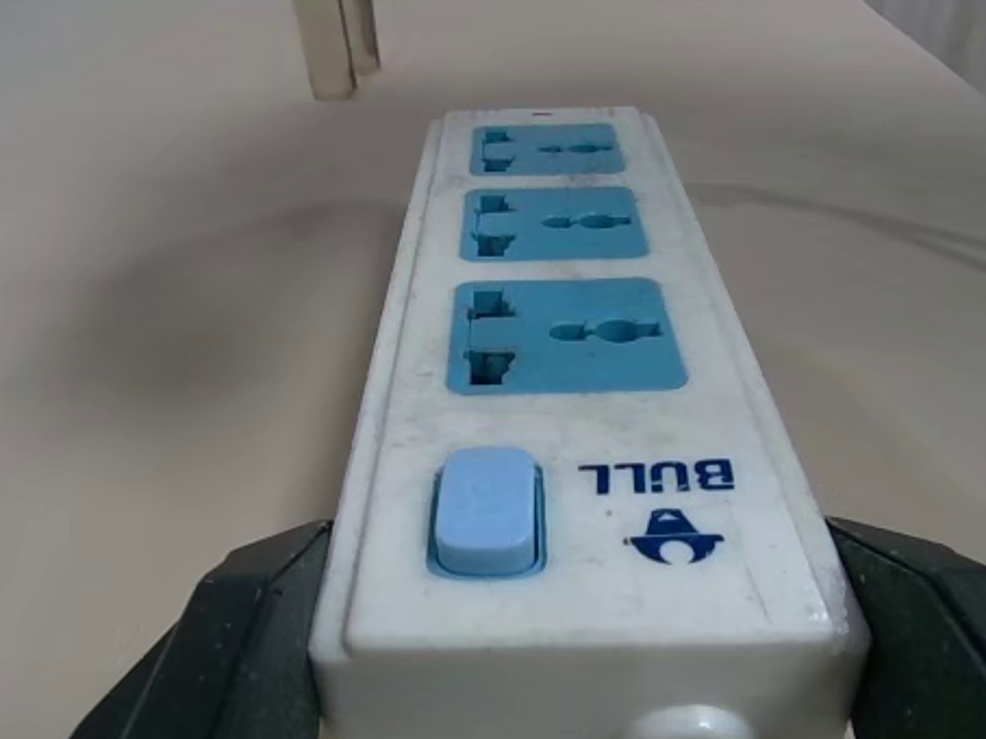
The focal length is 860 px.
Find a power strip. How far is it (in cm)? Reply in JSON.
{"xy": [585, 583], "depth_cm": 9.0}
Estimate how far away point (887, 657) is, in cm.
8.3
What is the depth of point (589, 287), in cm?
14.1
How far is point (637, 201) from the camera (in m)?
0.169
